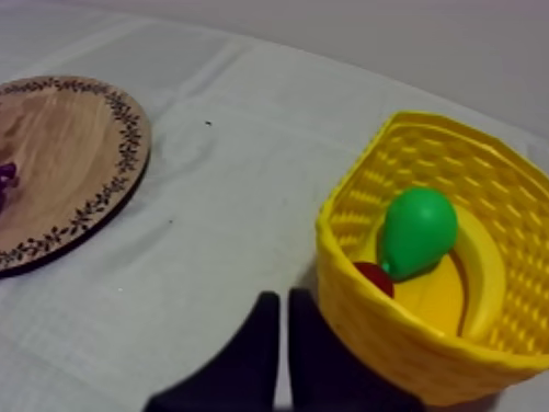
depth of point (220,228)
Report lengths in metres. About 0.356 metres.
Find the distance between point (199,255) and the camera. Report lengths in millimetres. About 332 millimetres.
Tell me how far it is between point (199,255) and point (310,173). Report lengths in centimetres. About 14.9 centimetres.
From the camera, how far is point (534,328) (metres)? About 0.255 metres.
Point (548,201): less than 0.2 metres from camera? No.
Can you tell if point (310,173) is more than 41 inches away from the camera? No.
